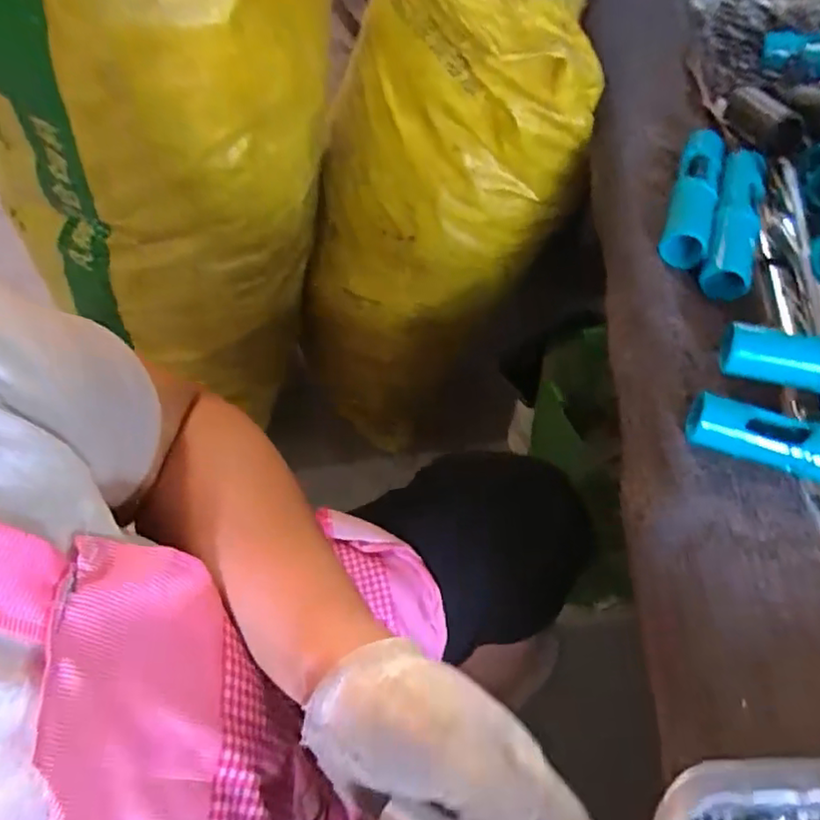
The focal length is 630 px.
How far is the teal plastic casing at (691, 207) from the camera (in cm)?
44.8
